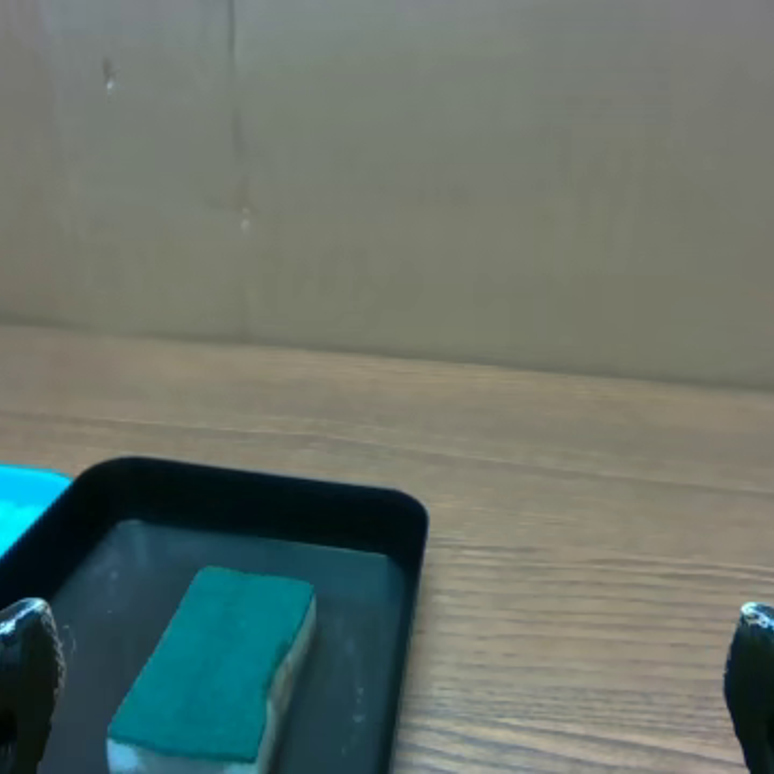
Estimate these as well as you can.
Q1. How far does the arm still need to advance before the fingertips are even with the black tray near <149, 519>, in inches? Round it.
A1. ~10 inches.

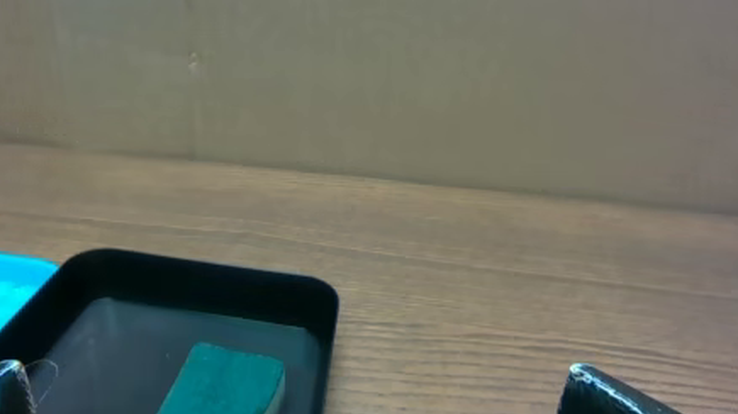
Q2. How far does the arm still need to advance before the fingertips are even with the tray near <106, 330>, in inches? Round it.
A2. ~9 inches.

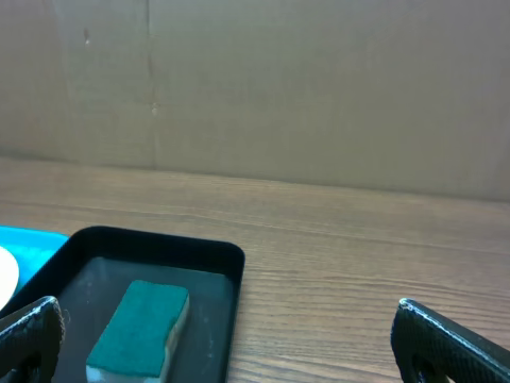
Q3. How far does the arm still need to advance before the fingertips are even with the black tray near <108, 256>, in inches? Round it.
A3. ~10 inches.

